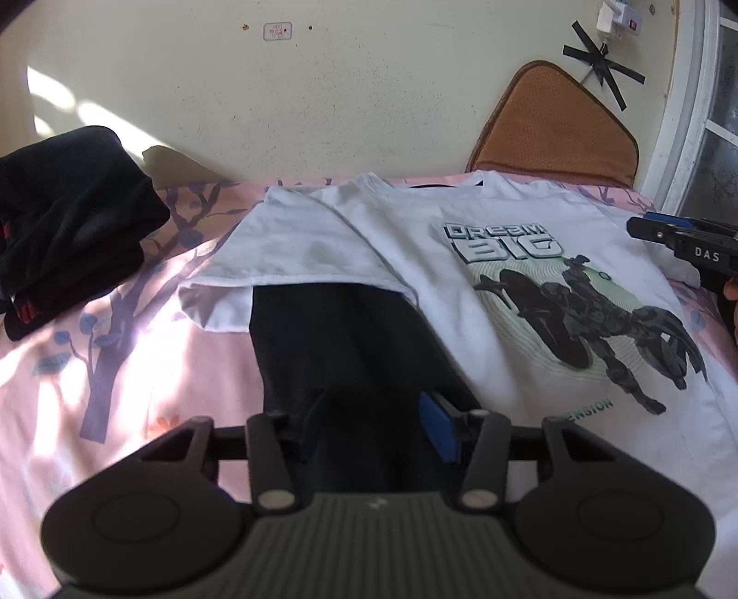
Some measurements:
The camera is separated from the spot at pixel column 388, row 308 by 226 mm.
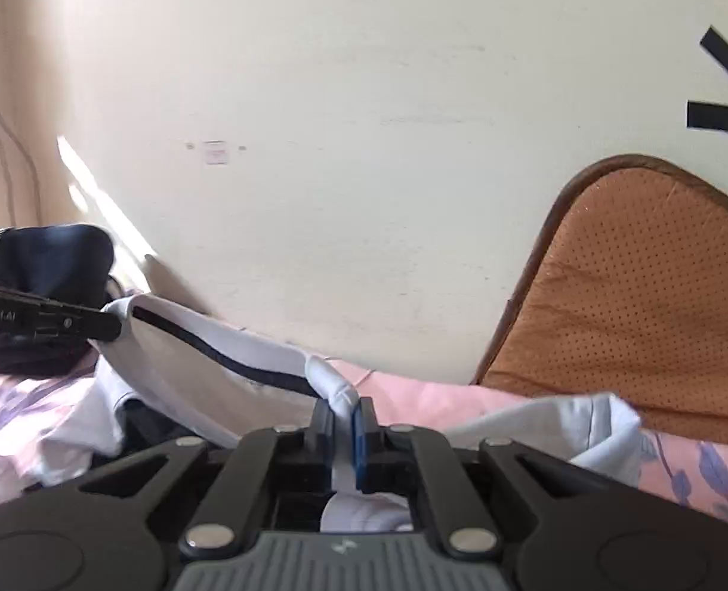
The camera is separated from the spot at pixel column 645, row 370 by 322 mm.
